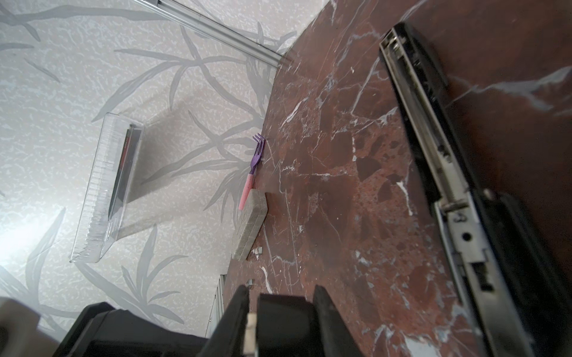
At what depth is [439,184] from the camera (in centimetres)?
10.7

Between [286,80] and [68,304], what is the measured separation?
0.876 metres

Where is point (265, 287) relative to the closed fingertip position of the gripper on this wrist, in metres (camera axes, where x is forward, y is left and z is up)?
(0.256, 0.021, -0.125)

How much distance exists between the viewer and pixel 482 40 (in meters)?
0.127

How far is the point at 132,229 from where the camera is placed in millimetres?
627

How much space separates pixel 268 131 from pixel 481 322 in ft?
1.700

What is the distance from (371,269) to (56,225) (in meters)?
0.804

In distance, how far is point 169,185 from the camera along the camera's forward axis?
0.640 metres

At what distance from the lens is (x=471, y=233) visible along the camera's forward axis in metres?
0.091

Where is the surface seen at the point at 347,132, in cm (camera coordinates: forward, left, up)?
(23.2, -8.0, 5.1)

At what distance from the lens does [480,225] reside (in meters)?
0.088

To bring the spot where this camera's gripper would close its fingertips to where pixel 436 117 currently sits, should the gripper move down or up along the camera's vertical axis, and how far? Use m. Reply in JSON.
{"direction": "up", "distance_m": 0.085}

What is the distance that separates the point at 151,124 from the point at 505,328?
28.65 inches

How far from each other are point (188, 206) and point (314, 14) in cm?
61.4

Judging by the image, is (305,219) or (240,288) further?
(305,219)

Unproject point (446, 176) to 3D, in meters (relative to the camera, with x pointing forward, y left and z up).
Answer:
(0.106, -0.088, 0.002)

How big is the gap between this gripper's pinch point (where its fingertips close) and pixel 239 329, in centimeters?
2.6

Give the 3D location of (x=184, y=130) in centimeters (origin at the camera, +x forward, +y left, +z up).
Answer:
(63.0, 29.4, 14.4)

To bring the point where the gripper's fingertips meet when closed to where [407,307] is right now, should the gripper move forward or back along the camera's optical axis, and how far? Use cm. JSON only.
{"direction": "forward", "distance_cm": 4.0}

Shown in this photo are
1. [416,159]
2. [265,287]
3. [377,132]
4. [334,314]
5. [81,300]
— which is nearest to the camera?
[334,314]

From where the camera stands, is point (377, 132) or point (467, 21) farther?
point (377, 132)

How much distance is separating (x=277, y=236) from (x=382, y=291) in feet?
0.691

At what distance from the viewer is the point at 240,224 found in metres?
0.469

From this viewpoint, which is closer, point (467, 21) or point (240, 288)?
point (240, 288)

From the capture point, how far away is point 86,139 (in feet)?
1.818

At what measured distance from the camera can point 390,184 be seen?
165mm

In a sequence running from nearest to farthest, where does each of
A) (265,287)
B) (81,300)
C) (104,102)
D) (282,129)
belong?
(265,287)
(282,129)
(104,102)
(81,300)
